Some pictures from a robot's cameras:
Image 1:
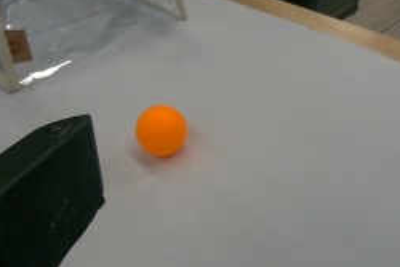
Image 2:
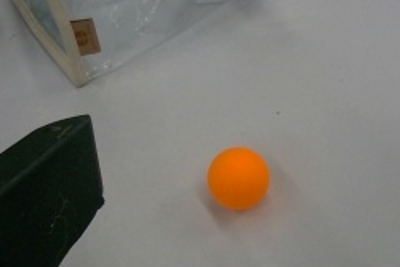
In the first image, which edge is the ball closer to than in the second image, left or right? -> Left
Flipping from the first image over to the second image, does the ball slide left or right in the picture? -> Right
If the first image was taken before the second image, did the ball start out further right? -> No
